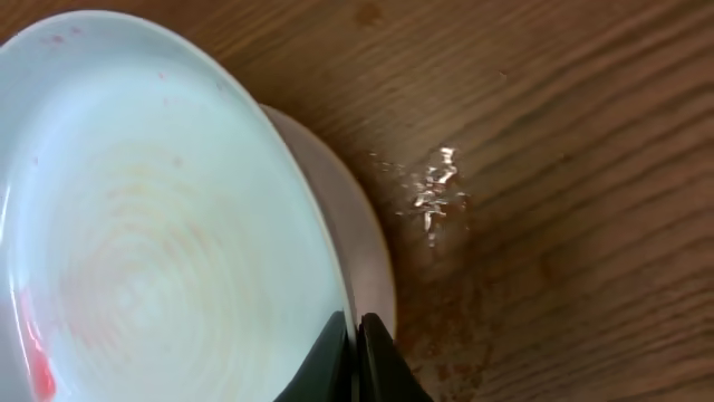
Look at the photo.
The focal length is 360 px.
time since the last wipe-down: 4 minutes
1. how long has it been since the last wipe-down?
it's been 4 minutes since the last wipe-down.
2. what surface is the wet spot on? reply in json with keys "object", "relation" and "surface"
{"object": "wet spot", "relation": "on", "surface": "wooden table"}
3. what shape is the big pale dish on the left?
it's round, though it looks like an oval from this angle.
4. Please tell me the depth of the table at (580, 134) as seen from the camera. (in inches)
5.6
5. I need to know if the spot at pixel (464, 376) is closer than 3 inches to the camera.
no
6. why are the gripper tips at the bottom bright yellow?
they're not yellow, they're black
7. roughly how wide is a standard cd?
a standard cd is about 12 centimetres across.
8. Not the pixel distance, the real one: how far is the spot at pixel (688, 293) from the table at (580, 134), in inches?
2.7
